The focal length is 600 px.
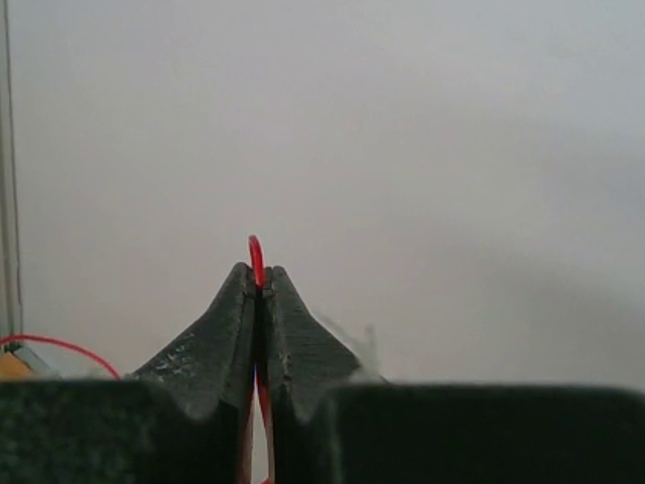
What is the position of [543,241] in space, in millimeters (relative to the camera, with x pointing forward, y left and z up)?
(430, -151, 1)

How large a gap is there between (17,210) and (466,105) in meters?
0.66

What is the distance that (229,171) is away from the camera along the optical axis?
22.33 inches

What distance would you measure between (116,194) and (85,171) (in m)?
0.06

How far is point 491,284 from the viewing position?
1.517ft

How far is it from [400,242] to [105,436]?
0.47m

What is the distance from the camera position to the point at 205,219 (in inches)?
23.88

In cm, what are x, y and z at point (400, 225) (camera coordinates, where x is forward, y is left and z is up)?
(48.7, -6.1, 1.4)

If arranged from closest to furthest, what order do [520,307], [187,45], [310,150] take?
[520,307], [310,150], [187,45]

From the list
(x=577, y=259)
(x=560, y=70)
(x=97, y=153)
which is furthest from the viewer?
(x=97, y=153)

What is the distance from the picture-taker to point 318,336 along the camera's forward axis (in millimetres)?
99

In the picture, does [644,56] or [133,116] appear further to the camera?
[133,116]

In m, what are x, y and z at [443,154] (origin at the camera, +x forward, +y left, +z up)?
(0.448, -0.088, 0.065)

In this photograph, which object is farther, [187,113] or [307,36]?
[187,113]

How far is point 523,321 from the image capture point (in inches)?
18.05

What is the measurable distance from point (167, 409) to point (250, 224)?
1.775 feet

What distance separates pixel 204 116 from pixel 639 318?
1.278ft

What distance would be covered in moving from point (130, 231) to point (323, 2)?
1.195 feet

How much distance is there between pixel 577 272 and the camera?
0.42 m

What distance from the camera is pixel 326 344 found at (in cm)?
9.6

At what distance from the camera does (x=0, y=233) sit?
82.4 cm

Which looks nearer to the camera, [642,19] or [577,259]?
[642,19]

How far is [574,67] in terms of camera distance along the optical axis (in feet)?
1.25
